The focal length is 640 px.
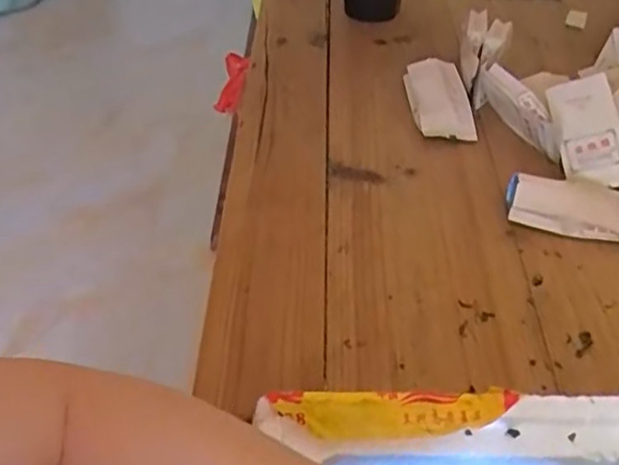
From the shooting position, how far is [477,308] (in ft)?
1.512

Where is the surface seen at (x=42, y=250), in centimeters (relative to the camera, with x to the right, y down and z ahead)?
(-57.5, 4.0, 136.7)

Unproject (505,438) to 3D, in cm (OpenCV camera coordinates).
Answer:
(10.5, 11.0, 34.4)

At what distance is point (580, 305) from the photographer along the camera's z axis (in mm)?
465

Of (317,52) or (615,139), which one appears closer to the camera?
(615,139)

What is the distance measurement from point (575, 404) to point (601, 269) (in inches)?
7.01

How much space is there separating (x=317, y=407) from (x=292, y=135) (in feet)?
1.098

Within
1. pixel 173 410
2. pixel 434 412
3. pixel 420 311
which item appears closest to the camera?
pixel 173 410

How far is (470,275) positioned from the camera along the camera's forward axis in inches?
18.98

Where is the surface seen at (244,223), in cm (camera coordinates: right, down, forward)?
(-5.3, -0.8, 52.0)

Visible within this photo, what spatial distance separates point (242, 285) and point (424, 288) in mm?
134

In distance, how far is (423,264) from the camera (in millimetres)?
485

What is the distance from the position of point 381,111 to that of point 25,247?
101.0 cm

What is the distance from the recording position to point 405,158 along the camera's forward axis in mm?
588

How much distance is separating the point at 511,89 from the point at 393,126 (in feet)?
0.371

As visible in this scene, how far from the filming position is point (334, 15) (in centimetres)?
79.2

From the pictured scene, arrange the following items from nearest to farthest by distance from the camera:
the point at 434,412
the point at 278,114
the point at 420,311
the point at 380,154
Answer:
1. the point at 434,412
2. the point at 420,311
3. the point at 380,154
4. the point at 278,114

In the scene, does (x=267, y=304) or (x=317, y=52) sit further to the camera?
(x=317, y=52)

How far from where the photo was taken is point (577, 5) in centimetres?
82.0

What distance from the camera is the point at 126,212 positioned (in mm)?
1341

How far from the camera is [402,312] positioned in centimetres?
45.8

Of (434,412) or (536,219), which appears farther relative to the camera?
(536,219)

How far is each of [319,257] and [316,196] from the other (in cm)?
6.9
